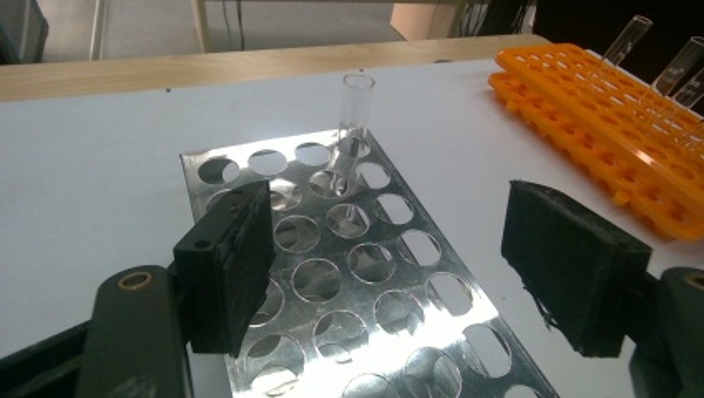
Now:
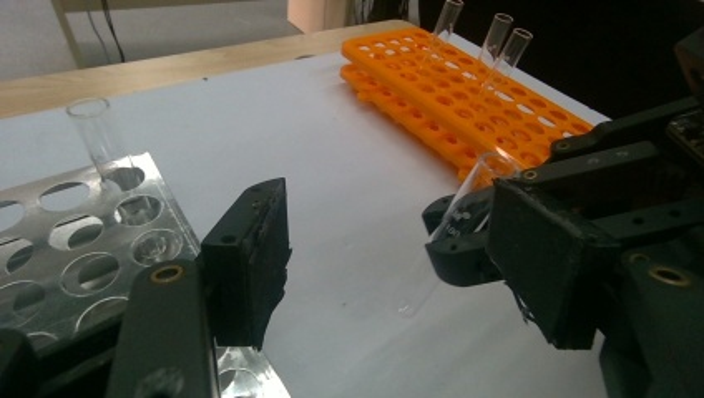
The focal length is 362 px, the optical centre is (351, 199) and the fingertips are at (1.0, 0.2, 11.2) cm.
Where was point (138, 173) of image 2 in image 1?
[364, 144]
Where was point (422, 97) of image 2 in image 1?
[583, 113]
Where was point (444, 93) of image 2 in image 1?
[605, 112]
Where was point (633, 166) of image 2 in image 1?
out of view
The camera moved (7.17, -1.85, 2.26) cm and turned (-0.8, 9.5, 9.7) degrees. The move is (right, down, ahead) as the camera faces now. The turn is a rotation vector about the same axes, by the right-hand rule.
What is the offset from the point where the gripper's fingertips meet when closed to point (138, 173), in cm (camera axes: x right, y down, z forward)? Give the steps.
In image 1: (364, 144)
Lens distortion: small
Without the rotation = (364, 144) rotated by (0.8, -9.5, -9.7) degrees = (294, 142)
Shift in x = 294 − 138 = 156 px
Pixels from centre = 294 − 351 = -57 px
Depth = (focal length × move right − pixels from centre × move ahead) ÷ shift = (362 × 7.17 − (-57) × 2.26) ÷ 156 = (2595.54 − (-128.82)) ÷ 156 = 2724.36 ÷ 156 = 17.5 cm
Right of the camera = (x − centre x) × depth ÷ focal length = (138 − 351) × 17.5 ÷ 362 = -10.3 cm
Down from the camera = (y − centre y) × depth ÷ focal length = (173 − 199) × 17.5 ÷ 362 = -1.3 cm
From the fingertips = (right, down, depth) − fingertips = (-10.3, -1.3, 17.5) − (1.0, 0.2, 11.2) = (-11.3, -1.5, 6.3) cm
Between the fingers? no
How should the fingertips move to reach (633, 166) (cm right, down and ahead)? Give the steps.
In image 1: out of view, so can't triangulate
Depth ≈ 13.8 cm
Right of the camera ≈ 10.9 cm
Down from the camera ≈ -1.3 cm
From the fingertips = (right, down, depth) − fingertips = (10.9, -1.3, 13.8) − (1.0, 0.2, 11.2) = (9.9, -1.5, 2.6) cm
Between the fingers? no
